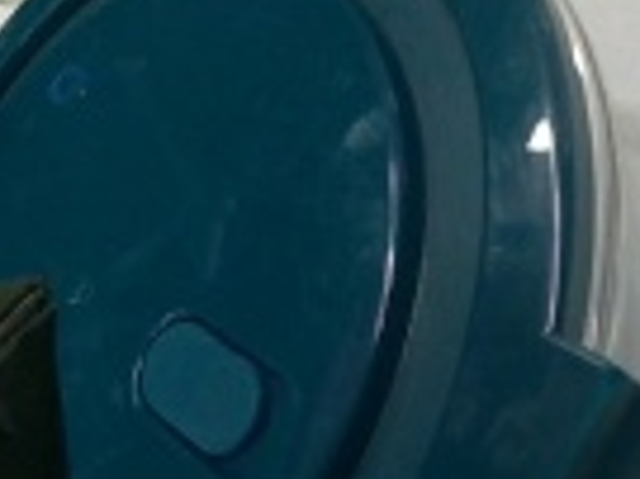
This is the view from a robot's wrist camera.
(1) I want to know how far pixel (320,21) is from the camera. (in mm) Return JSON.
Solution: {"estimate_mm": 136}
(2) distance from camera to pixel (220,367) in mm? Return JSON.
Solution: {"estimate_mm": 125}
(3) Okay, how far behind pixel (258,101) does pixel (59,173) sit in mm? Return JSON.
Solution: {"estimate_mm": 28}
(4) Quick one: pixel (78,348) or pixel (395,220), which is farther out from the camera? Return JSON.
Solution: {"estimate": "pixel (78,348)"}
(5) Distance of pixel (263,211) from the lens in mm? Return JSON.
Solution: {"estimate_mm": 131}
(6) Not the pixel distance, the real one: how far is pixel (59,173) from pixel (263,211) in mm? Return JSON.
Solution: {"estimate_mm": 50}
